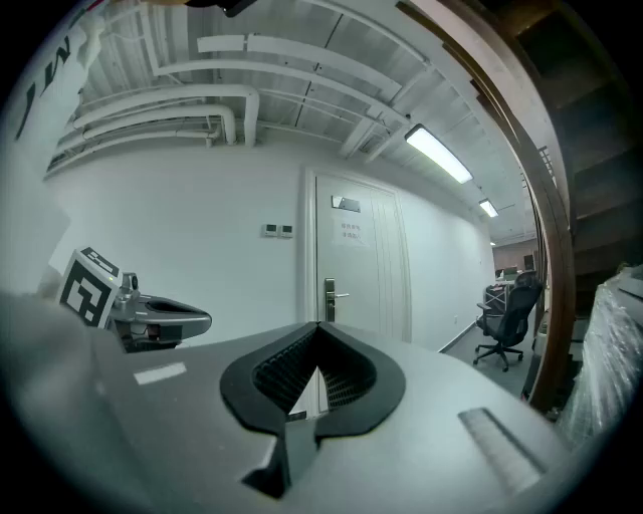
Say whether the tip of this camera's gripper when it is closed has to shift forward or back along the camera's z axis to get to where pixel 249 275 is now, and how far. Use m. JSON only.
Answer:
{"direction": "forward", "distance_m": 0.774}

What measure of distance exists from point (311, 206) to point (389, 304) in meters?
1.050

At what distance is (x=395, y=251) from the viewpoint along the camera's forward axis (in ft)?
4.422

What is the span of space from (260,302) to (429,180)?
2651 mm

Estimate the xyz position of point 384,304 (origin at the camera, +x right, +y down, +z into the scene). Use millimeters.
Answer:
(527, 434, 1212)

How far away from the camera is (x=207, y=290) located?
2.525ft

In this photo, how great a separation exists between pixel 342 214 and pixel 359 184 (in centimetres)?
40.1

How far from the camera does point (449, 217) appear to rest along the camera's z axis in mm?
1967

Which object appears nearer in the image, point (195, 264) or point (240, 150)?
point (195, 264)

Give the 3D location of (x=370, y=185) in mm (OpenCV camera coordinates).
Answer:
(461, -673, 1367)

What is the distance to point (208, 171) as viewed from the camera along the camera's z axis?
2.816ft

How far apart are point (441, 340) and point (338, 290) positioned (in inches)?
66.36

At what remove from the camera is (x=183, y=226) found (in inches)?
29.89

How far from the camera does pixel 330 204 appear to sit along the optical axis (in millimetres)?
1168

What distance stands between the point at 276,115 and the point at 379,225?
1.345 metres

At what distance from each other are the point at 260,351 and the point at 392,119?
5.396 feet

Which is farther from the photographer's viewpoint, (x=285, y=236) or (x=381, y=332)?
(x=381, y=332)

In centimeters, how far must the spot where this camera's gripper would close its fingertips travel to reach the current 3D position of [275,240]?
93.1

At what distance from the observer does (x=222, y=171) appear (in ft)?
2.947

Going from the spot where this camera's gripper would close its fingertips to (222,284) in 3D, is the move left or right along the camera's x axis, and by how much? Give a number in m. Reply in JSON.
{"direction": "left", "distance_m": 0.598}

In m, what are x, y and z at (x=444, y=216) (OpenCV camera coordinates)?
(1.835, -0.572, 1.893)

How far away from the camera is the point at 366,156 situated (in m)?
1.446

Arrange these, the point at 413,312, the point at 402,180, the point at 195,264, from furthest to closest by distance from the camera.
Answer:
the point at 402,180 → the point at 413,312 → the point at 195,264

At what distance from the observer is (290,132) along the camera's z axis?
1155mm

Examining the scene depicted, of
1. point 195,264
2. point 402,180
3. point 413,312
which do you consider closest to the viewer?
point 195,264

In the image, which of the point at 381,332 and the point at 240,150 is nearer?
the point at 240,150

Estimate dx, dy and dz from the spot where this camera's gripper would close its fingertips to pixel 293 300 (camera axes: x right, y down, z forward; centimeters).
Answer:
(-18.2, 25.1, 84.8)
